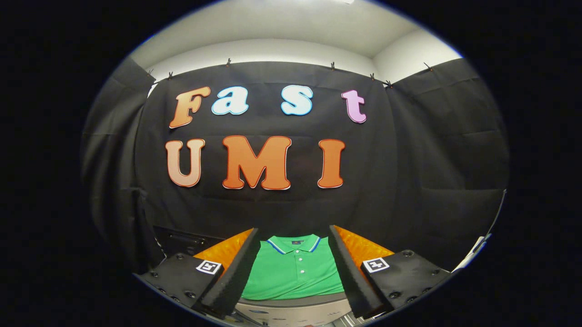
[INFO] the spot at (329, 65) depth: 0.944 m.
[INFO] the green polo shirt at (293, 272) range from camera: 0.274 m.
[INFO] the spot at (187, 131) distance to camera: 0.678 m.
